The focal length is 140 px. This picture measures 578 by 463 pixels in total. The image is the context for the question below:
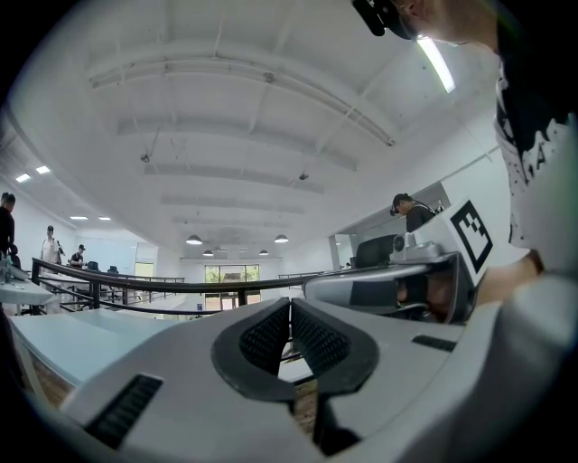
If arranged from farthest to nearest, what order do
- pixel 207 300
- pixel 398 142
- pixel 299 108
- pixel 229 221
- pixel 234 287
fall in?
pixel 207 300, pixel 229 221, pixel 398 142, pixel 299 108, pixel 234 287

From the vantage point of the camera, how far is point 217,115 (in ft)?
5.999

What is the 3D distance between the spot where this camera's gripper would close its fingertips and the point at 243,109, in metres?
2.847

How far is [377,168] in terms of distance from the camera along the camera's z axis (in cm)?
276.9

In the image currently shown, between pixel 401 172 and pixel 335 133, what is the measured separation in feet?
5.377

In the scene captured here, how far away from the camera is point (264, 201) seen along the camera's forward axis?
16.072 ft

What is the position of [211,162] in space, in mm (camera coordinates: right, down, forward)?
(-1888, -1675, 2926)

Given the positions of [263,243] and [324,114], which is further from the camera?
[263,243]

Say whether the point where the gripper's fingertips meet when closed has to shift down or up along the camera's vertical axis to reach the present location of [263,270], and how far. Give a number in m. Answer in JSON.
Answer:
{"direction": "down", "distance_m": 2.183}

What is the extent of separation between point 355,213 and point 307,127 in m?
2.497

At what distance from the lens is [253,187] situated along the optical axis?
13.393 ft

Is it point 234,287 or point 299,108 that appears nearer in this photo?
point 234,287

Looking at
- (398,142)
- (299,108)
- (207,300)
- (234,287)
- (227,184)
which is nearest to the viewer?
(234,287)

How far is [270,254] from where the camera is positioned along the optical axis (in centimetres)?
737.9

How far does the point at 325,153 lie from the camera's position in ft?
9.662

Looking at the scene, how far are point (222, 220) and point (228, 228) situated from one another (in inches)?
22.54

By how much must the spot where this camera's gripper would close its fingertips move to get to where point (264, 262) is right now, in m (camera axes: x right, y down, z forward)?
(-1.266, 1.759, 7.029)

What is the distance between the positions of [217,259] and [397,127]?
8.229 m

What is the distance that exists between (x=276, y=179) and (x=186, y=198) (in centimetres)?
315.1

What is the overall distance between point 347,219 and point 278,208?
8.627 ft

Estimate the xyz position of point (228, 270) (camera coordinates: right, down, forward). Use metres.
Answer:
(-2.979, 2.123, 6.427)

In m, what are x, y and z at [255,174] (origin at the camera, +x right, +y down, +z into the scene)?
(-0.902, -1.545, 3.575)

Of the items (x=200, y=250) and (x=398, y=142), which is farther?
(x=200, y=250)

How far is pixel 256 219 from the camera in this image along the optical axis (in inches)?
225.38

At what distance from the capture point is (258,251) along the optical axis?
23.721ft

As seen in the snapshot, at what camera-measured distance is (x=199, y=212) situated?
456.1cm

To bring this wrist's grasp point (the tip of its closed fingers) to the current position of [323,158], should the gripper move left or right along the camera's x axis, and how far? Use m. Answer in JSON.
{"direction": "right", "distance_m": 0.859}
